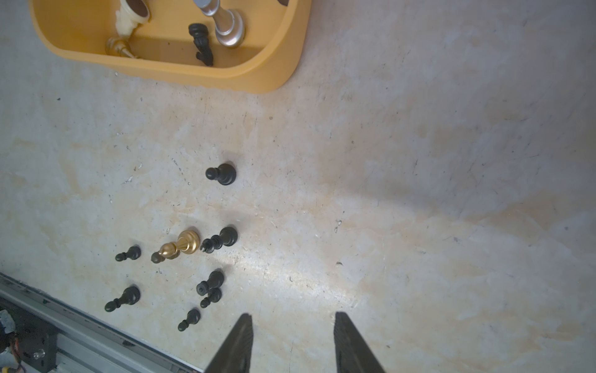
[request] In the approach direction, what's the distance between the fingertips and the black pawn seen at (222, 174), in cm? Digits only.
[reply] 12.9
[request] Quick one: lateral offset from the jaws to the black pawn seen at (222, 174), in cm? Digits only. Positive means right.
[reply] -7.2
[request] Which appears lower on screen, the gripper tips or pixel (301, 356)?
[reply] pixel (301, 356)
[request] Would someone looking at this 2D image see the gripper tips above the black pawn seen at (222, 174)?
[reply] no
